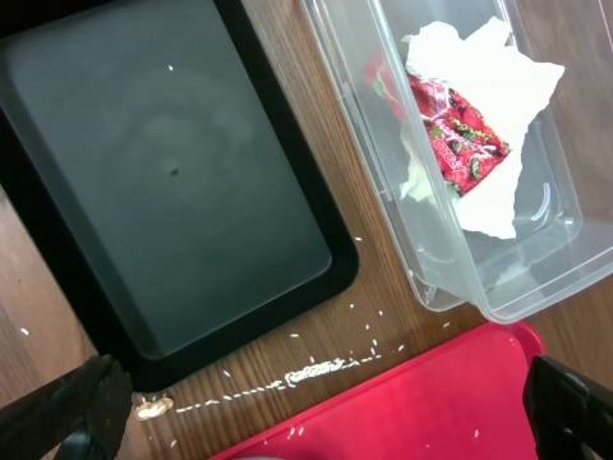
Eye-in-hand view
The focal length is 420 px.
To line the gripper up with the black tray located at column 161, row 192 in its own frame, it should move 0.124 metres to the left and 0.038 metres down.
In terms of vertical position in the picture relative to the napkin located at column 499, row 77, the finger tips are further down.
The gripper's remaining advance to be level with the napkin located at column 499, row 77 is 0.287 metres.
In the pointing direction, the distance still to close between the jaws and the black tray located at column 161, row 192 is 0.219 metres.
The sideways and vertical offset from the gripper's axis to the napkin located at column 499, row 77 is 0.141 metres to the right and 0.037 metres up.
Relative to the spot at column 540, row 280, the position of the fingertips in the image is lower.
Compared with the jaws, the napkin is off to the right.
